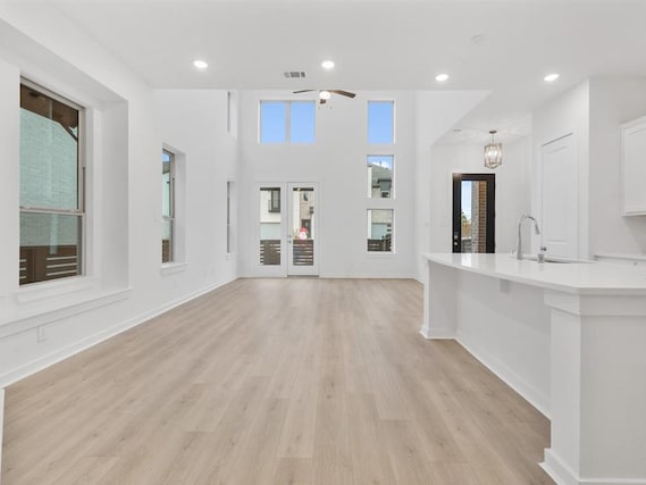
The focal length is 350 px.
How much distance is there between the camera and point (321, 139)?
8306mm

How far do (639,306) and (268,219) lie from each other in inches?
294

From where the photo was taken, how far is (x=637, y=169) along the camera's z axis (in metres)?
3.60

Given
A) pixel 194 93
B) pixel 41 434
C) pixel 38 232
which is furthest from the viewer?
pixel 194 93

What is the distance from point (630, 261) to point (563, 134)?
170 cm

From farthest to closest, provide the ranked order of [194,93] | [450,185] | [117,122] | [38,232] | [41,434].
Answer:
[450,185]
[194,93]
[117,122]
[38,232]
[41,434]

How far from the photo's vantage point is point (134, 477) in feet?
4.90

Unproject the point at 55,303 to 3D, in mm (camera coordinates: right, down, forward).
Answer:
(-2240, 513, 2937)

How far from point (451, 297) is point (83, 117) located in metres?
4.12

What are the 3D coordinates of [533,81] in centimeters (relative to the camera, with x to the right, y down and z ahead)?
(235, -180, 388)

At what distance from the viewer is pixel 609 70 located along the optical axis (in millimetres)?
3651

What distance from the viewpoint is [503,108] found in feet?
15.7

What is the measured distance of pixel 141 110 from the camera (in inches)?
157

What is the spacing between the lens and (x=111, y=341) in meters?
3.32

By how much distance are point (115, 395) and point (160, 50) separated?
3006 millimetres

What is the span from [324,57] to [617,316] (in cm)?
314

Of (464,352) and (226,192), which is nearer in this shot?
(464,352)

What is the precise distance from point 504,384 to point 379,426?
3.58 feet

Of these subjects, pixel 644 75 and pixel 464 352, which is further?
pixel 644 75

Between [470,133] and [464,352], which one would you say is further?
[470,133]

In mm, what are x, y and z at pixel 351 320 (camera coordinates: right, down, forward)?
(341, 938, 4169)

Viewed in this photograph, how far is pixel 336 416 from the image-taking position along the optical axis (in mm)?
1975

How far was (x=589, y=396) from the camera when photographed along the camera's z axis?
4.53 ft
